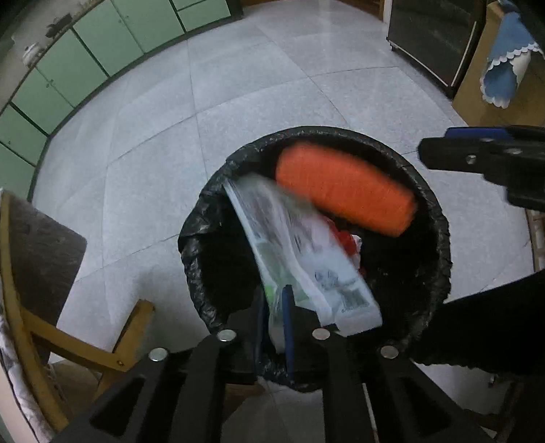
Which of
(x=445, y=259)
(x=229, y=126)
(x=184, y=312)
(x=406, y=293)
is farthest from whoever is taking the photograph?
(x=229, y=126)

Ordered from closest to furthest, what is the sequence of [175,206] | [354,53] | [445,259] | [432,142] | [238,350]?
[238,350] → [432,142] → [445,259] → [175,206] → [354,53]

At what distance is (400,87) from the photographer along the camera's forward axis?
0.678 metres

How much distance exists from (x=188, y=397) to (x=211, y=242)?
0.775 ft

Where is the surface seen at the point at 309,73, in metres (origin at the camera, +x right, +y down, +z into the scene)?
(0.151, -0.611, 0.758)

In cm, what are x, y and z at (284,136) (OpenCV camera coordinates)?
(1.7, -11.8, 29.4)

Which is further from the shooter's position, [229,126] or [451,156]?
[229,126]

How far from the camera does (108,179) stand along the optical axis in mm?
763

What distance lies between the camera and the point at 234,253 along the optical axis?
1.006 feet

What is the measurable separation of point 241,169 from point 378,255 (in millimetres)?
275

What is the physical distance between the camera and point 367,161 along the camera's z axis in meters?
0.288

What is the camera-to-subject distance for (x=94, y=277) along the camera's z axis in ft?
2.036

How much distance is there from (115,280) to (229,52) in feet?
3.971

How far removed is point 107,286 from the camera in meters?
0.600

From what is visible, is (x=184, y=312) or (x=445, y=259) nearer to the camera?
(x=445, y=259)

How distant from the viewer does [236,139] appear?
27.08 inches

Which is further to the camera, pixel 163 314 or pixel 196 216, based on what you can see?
pixel 163 314

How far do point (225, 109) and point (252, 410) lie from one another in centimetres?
97.5

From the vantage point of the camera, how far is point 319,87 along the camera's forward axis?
71.9 cm

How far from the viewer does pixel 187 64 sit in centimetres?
97.3

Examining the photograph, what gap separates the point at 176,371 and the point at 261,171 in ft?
0.906

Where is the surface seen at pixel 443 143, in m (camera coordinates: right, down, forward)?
(0.088, -0.042, 0.084)

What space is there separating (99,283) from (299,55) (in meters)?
1.283
